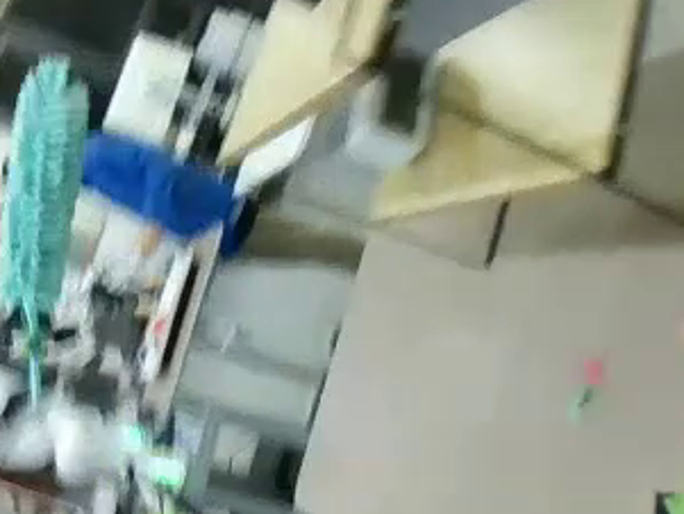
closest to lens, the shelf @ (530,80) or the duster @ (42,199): shelf
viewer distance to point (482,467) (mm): 817
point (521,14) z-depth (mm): 716
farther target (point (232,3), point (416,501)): point (232,3)
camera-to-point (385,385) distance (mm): 1090
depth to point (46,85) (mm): 799
